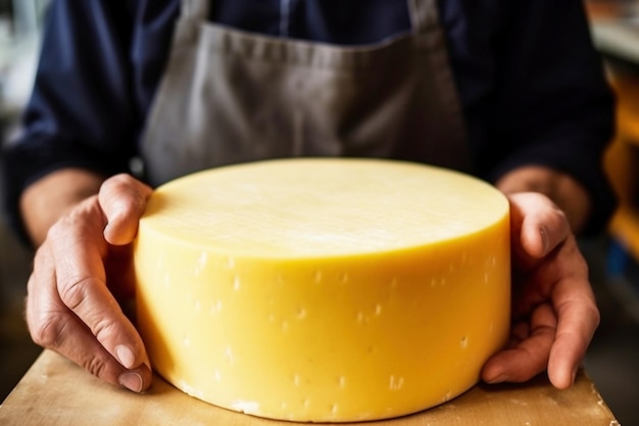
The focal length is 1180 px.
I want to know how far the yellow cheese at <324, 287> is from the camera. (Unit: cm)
68.7 cm.
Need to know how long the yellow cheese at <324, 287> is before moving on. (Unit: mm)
225 mm.
